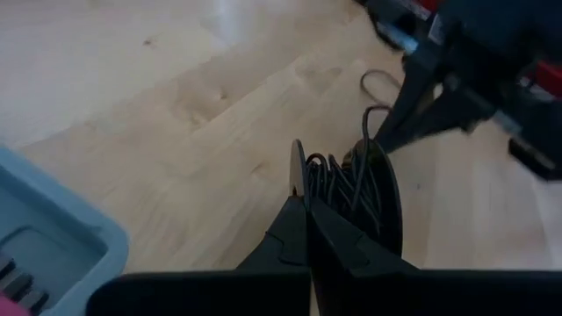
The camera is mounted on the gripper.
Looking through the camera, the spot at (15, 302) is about 8.8 cm away.
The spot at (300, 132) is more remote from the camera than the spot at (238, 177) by 4.9 cm.
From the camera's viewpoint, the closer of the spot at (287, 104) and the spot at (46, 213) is the spot at (46, 213).
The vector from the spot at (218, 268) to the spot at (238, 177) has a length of 5.5 cm.
